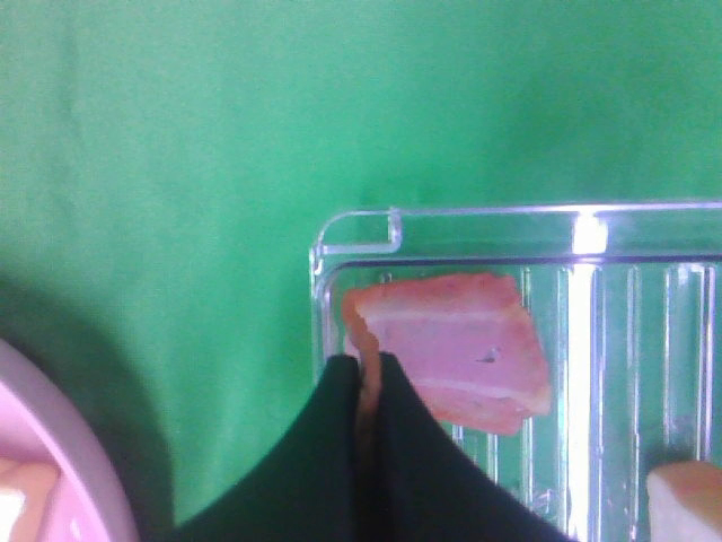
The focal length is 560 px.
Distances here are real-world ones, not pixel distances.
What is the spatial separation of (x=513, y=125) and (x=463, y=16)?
3.8cm

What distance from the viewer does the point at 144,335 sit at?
0.622ft

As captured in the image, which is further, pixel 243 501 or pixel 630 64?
pixel 630 64

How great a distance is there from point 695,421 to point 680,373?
1.7 centimetres

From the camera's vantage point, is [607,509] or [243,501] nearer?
[243,501]

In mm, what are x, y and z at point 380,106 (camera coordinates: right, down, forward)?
(6, -46, 182)

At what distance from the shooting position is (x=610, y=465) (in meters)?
0.19

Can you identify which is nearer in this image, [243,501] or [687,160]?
[243,501]

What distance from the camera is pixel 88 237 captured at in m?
0.19

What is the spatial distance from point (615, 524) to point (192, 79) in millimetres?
200

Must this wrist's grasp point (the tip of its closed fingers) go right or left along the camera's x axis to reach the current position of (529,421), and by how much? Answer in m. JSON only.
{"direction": "right", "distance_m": 0.055}

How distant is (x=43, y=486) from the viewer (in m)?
0.18

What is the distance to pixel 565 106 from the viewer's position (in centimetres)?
18.0

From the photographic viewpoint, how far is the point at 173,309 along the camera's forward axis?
0.19 metres

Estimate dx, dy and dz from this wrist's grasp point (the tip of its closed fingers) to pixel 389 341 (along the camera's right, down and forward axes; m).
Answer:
(0.009, -0.003, 0.055)

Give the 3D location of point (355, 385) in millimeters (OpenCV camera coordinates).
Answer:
(-1, 25, 104)

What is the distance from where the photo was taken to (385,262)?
0.18m

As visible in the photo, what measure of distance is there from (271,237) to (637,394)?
0.13m

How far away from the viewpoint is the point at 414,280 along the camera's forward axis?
179 mm

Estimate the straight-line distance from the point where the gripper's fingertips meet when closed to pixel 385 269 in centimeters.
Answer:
6.7

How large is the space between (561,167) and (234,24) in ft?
0.37

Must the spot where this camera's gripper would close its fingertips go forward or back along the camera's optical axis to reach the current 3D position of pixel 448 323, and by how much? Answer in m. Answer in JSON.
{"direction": "forward", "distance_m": 0.058}

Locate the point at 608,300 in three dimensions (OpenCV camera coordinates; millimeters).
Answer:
(79, 16, 182)

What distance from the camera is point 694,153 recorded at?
0.18 meters

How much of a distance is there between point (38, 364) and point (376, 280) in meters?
0.12
